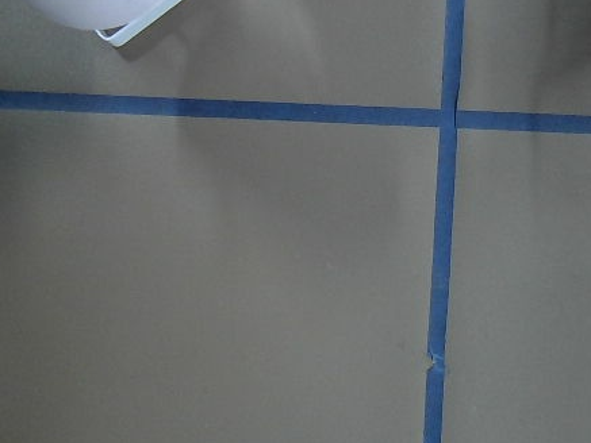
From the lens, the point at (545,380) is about 34 centimetres away.
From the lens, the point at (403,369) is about 35 centimetres away.
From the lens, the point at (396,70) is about 34 centimetres away.
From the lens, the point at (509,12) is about 33 centimetres away.
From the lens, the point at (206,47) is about 35 centimetres away.
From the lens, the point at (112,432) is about 36 centimetres away.
